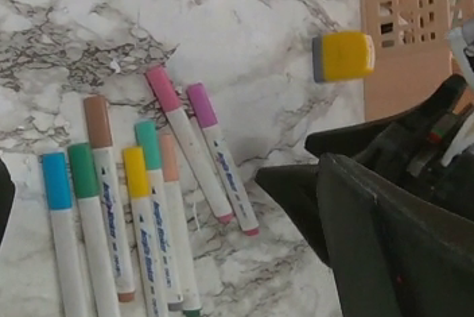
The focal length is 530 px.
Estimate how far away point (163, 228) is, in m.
0.332
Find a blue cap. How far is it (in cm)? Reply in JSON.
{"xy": [58, 194], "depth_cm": 28.4}
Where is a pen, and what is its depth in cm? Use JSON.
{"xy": [53, 162], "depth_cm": 28.6}
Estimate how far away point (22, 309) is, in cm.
27.2
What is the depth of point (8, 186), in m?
0.149
